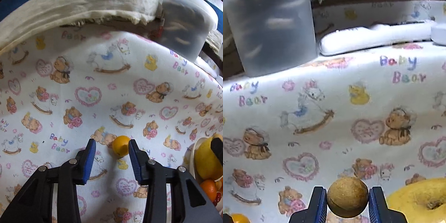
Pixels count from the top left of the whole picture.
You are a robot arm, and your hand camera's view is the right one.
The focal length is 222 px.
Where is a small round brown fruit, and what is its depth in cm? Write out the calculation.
Location: (347, 197)
Opposite edges: (347, 176), (347, 218)
Size in pixels = 218 - 176 = 42 px
Real size ~ 2.3 cm
Distance = focal length * real size / size in pixels = 222 * 2.3 / 42 = 12.2 cm
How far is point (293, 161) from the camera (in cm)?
21.1
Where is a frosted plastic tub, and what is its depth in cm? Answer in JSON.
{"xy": [272, 15], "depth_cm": 16.0}
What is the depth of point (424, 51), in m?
0.17
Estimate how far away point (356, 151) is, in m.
0.20
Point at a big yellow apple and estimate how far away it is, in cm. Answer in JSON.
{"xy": [445, 217], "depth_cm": 10.1}
